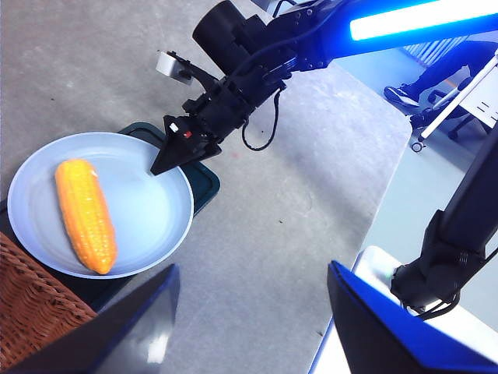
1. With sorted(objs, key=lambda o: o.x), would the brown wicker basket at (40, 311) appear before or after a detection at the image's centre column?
Before
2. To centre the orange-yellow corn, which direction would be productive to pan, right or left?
Left
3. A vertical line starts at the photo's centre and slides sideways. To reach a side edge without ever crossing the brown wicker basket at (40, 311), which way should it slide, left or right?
Right
